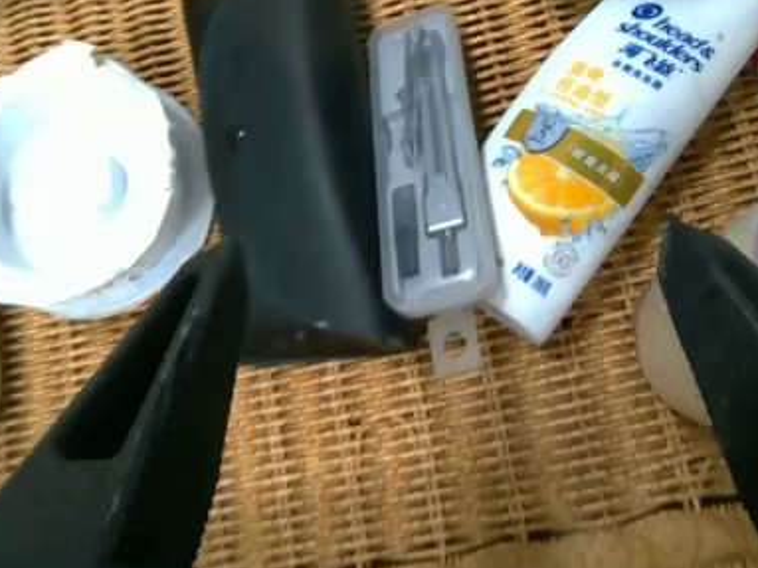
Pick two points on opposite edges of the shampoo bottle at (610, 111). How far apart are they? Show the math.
Actual size ≈ 5.7 cm
Edges: (544, 64), (676, 158)
Apparent size = √((676 - 544)² + (158 - 64)²) = 162 px
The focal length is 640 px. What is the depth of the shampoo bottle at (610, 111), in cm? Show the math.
Distance = focal length × actual size / apparent size = 640 × 5.7 / 162 = 22.5 cm
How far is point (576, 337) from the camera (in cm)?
24.8
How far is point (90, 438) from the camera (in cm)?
8.2
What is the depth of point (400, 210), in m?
0.222
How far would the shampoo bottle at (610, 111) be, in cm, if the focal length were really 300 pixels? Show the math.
Distance = focal length × actual size / apparent size = 300 × 5.7 / 162 = 10.6 cm
